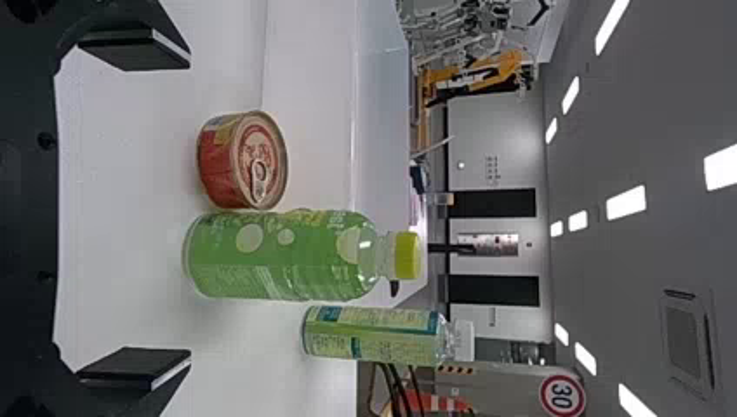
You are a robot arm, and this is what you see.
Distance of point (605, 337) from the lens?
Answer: 536.3 centimetres
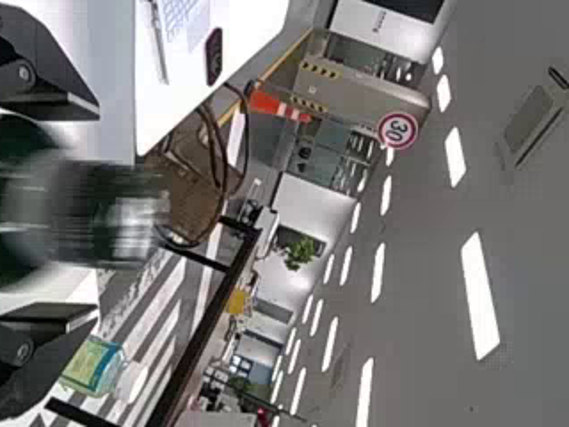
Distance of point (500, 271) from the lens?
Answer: 309.5 centimetres
